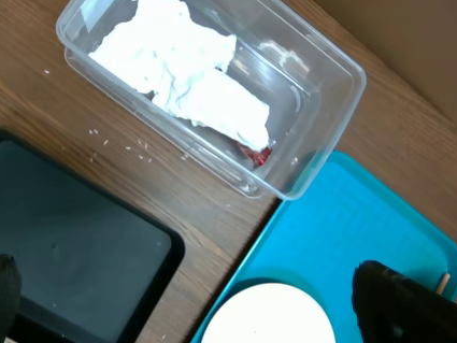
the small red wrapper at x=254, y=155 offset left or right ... right: 8.2 cm
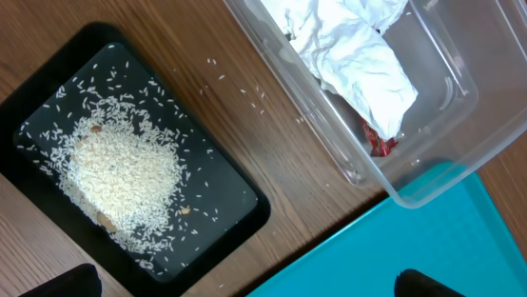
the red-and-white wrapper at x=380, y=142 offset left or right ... right: 14.0 cm
